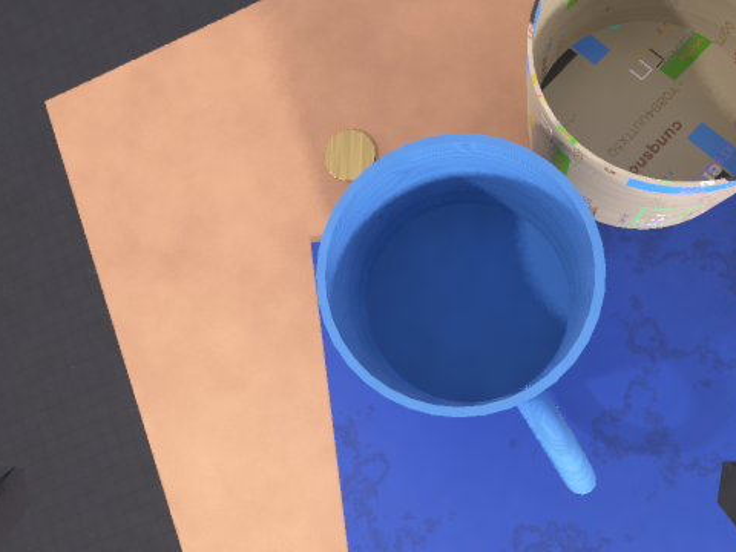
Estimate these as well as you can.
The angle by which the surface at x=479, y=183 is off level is 90°.
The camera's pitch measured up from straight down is 13°.
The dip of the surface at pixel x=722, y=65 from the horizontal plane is 1°.
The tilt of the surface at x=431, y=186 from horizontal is 90°.
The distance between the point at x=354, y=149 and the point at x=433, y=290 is 7.4 cm.
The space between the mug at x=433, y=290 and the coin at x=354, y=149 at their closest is 2.8 cm.
